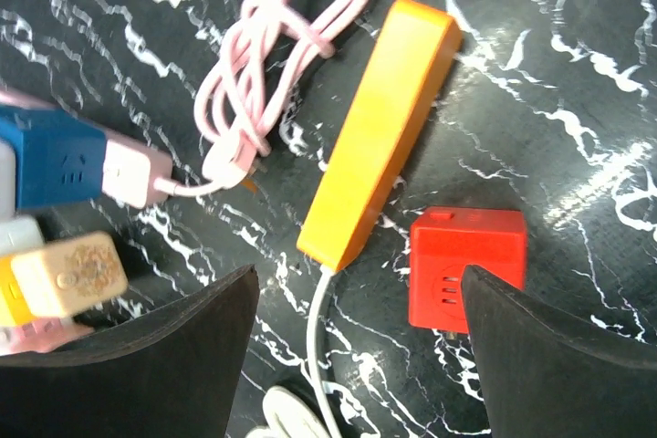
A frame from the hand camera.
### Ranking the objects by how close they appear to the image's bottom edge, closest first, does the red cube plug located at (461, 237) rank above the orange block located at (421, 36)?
yes

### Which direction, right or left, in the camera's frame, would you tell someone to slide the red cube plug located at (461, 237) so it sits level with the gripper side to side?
left

